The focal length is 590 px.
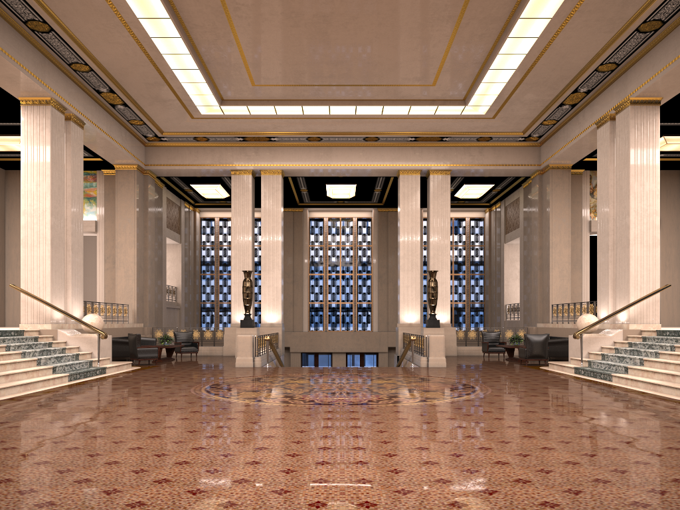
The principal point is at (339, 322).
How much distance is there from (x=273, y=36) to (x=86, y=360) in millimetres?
8185

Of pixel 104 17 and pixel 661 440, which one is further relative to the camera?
pixel 104 17

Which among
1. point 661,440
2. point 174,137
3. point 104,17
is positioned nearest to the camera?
point 661,440

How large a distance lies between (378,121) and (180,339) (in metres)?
9.30

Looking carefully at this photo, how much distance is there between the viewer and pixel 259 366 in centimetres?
1480

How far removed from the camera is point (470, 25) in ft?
40.8

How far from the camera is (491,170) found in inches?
794

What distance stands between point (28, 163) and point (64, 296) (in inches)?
126

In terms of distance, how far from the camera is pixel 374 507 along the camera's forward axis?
3603mm

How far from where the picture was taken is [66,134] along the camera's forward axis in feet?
48.1

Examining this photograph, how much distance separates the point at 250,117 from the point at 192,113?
5.56 feet

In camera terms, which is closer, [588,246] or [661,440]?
[661,440]

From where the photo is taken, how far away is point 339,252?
27428mm

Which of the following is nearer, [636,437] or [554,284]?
[636,437]

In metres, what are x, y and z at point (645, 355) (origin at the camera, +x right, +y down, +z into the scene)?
(6.08, 0.66, 11.63)

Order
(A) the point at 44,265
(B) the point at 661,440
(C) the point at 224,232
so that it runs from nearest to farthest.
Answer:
(B) the point at 661,440, (A) the point at 44,265, (C) the point at 224,232

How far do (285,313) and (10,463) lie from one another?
2210cm

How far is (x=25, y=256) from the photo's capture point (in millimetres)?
13628

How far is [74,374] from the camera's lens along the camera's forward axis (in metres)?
11.4

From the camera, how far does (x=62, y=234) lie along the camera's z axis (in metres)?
14.2

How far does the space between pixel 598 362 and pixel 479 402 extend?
539 cm

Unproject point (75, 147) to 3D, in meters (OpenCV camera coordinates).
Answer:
(-6.74, -4.44, 14.89)

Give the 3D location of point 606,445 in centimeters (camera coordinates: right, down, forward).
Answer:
(247, 114, 541)
